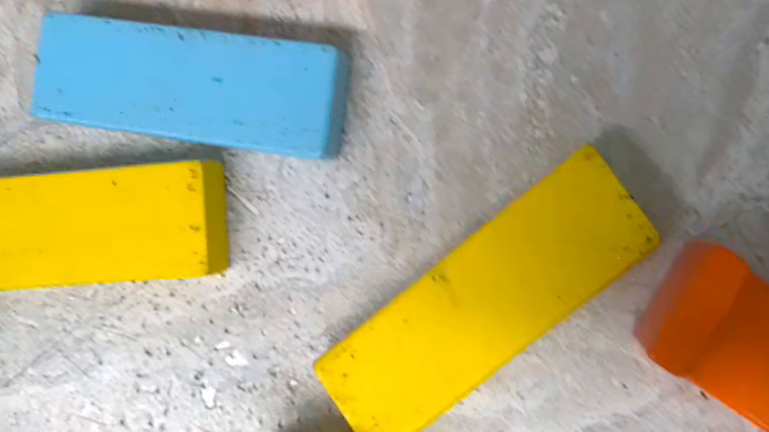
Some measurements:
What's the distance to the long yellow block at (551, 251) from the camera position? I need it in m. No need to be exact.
Its depth is about 0.20 m.
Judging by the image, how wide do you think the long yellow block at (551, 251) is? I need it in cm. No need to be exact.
Best guess: 3 cm.
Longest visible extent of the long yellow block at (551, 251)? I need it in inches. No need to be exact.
It's 4 in long.
